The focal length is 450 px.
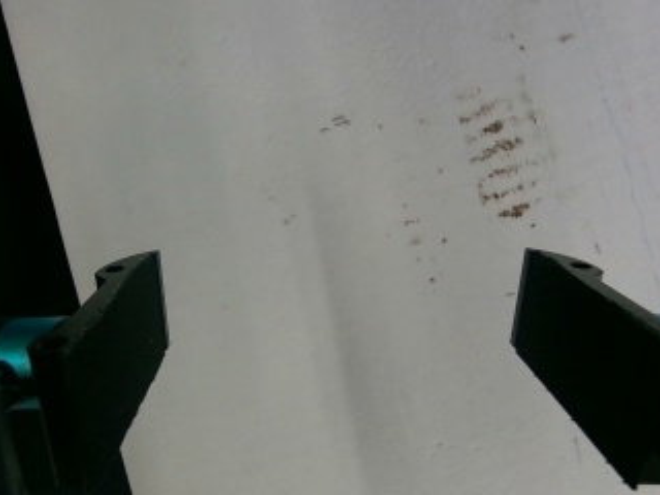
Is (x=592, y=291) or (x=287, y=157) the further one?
(x=287, y=157)

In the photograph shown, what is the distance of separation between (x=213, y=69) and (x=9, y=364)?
208mm

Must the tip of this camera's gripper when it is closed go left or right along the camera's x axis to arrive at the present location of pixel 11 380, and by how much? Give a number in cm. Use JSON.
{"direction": "left", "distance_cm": 4.7}

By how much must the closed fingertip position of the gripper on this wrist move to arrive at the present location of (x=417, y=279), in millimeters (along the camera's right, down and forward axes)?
(47, 11, 131)

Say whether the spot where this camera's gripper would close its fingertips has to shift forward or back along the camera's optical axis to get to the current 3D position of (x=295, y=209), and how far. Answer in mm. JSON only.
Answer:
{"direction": "forward", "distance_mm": 128}

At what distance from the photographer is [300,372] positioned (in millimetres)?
241

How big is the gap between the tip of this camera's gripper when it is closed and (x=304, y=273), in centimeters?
12.9

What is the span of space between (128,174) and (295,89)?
10.2cm

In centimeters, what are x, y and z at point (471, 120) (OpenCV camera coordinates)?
(7.5, -6.8, 24.5)

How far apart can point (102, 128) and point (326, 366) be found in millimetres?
178

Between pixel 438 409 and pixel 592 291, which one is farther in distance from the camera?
pixel 438 409

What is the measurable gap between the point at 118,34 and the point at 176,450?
9.08 inches

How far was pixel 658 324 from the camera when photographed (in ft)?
0.244

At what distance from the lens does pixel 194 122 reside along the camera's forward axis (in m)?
0.238

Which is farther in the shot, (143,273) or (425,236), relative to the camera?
(425,236)

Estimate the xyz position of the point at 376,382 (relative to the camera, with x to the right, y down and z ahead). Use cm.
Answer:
(2.4, 7.2, 24.3)

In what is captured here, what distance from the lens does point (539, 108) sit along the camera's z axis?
0.808 ft

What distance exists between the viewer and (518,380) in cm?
24.7

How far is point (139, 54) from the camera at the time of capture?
23.6 centimetres

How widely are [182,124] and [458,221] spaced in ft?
0.517

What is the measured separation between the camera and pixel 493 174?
0.806 ft

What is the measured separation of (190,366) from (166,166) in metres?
0.110

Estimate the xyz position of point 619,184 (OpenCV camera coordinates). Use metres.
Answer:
(0.152, -0.033, 0.249)

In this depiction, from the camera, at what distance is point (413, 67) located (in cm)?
24.3

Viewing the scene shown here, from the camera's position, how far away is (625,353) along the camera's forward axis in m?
0.077
